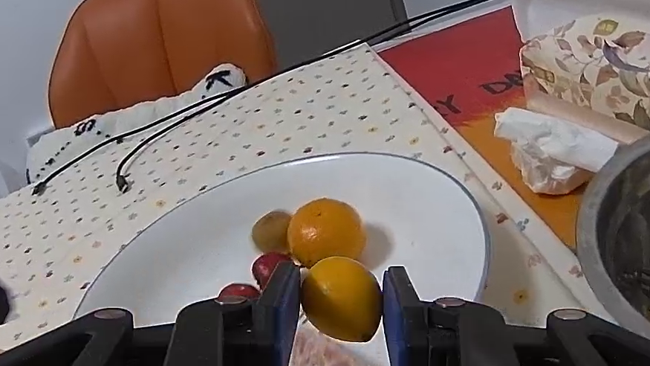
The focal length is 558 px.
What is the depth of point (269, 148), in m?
0.457
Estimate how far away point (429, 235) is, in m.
0.262
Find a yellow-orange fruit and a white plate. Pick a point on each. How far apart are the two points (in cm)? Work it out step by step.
Yellow-orange fruit: pixel (340, 297), depth ~ 12.6 cm
White plate: pixel (426, 203), depth ~ 27.3 cm
Offset across the image ~ 4.1 cm
Depth offset = 27.3 - 12.6 = 14.7 cm
Straight-line distance = sqrt(offset across the image**2 + depth offset**2) = sqrt(4.1**2 + 14.7**2) = 15.3 cm
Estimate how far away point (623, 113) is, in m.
0.292
